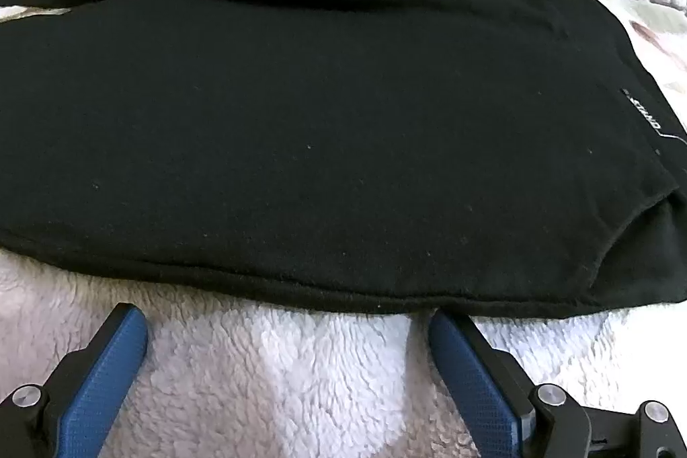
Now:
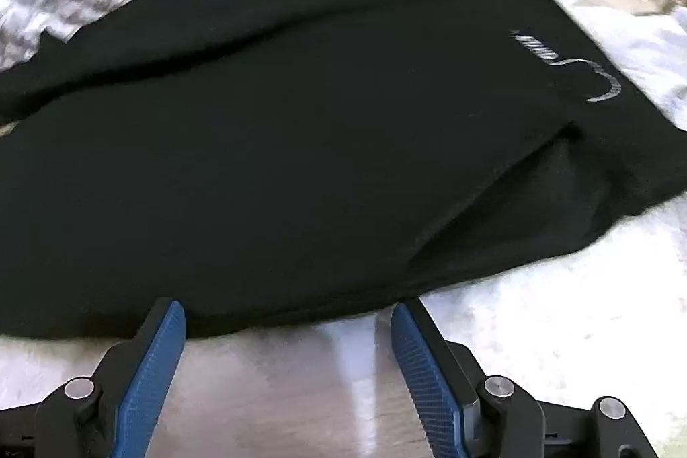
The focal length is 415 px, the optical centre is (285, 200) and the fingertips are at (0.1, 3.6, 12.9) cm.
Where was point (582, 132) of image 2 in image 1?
[684, 202]
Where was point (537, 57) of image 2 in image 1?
[648, 123]
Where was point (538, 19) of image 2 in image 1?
[639, 88]
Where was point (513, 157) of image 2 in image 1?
[641, 205]
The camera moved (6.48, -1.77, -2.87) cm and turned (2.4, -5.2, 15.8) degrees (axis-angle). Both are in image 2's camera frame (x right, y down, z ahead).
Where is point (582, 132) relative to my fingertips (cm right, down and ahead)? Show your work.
In image 1: (684, 202)
Lens distortion: too large to triangulate
Depth ≈ 13.4 cm
Right of the camera ≈ 12.0 cm
Down from the camera ≈ -2.8 cm
Offset = (right, down, depth) - fingertips = (12.0, -2.8, 13.4) - (0.1, 3.6, 12.9) = (11.9, -6.4, 0.5) cm
Is that point where the fingertips would close? no
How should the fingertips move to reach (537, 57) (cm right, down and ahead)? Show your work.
In image 1: (648, 123)
Lens distortion: too large to triangulate
Depth ≈ 17.2 cm
Right of the camera ≈ 12.8 cm
Down from the camera ≈ -7.2 cm
Offset = (right, down, depth) - fingertips = (12.8, -7.2, 17.2) - (0.1, 3.6, 12.9) = (12.7, -10.8, 4.3) cm
Is that point where the fingertips would close? no
